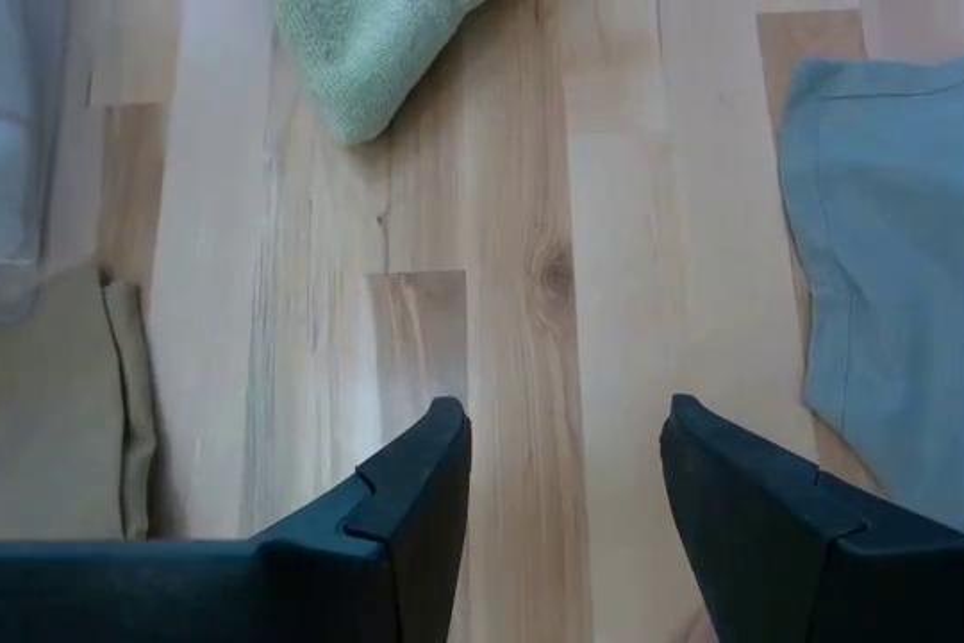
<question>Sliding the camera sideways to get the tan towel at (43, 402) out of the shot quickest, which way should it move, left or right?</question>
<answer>Right</answer>
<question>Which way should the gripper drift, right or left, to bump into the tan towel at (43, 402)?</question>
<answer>Left</answer>
